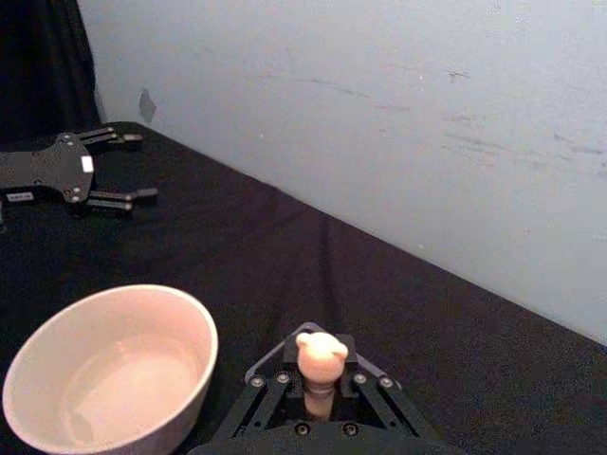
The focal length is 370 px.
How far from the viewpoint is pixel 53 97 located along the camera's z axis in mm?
834

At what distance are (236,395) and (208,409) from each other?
25 mm

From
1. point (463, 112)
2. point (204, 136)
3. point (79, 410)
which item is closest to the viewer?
point (79, 410)

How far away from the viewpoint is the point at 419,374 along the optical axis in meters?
0.331

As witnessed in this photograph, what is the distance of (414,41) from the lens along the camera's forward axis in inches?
14.99

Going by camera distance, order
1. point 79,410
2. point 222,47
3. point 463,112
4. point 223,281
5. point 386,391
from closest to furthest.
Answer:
point 386,391 → point 79,410 → point 463,112 → point 223,281 → point 222,47

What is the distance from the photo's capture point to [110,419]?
0.274 m

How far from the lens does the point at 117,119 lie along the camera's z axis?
884 mm

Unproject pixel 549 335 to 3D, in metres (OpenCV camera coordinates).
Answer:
(0.251, 0.108, 0.373)

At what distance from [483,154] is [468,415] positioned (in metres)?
0.247

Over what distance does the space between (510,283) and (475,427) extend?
0.182 meters

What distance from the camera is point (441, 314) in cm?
39.0

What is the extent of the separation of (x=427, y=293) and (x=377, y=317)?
0.073 m

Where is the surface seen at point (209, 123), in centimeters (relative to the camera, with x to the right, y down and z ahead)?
(-16.3, -18.4, 65.9)

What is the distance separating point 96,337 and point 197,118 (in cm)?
47.3

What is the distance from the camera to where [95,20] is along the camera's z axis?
2.523ft

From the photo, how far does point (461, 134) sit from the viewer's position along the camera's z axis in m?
0.388

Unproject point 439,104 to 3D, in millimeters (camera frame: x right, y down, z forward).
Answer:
(145, -129, 391)

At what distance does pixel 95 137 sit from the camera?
37.7cm

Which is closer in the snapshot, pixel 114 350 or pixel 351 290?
pixel 114 350

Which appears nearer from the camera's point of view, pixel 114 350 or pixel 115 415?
pixel 115 415

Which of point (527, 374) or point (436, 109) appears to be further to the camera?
point (436, 109)

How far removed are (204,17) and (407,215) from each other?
424mm
